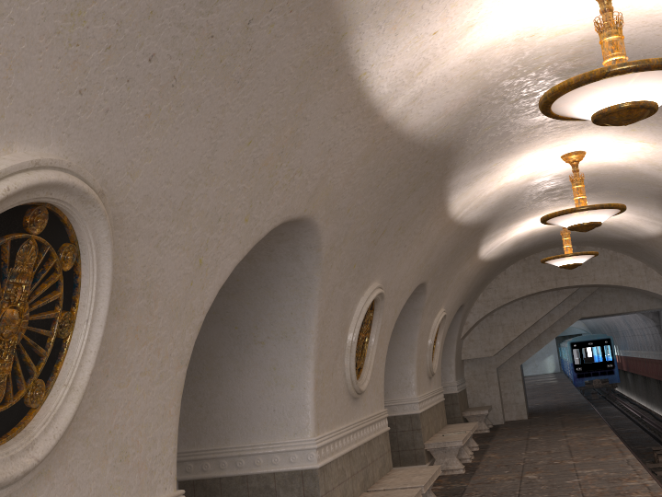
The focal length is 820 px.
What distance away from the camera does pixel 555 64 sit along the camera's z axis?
650 cm

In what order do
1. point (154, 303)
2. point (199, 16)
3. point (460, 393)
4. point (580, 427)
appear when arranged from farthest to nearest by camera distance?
point (460, 393)
point (580, 427)
point (154, 303)
point (199, 16)

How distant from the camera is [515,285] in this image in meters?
19.1

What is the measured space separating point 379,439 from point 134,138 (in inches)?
272

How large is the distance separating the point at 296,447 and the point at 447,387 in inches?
473

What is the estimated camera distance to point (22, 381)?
3.11 m

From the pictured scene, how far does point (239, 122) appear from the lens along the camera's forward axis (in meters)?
4.14

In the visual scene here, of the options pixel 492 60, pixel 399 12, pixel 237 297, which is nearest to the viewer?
pixel 399 12

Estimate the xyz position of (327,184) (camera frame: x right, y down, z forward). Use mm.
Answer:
(-22, -454, 5779)

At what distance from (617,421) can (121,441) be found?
91.7 feet

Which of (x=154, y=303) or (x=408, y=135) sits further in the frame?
(x=408, y=135)

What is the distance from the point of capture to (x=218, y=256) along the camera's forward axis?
4.66 m

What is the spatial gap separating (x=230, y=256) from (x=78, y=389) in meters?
1.60

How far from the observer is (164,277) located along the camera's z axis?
4105 mm

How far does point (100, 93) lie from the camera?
306cm

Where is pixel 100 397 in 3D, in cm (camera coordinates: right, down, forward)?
(-103, 66, 371)

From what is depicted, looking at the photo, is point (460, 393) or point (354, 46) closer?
point (354, 46)

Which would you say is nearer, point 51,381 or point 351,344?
point 51,381

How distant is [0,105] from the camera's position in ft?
8.67

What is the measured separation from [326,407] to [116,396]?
389 centimetres

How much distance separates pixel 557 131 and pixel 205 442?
4758mm

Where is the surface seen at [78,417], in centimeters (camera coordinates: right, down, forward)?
(-107, 72, 354)

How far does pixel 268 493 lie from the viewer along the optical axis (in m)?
7.11
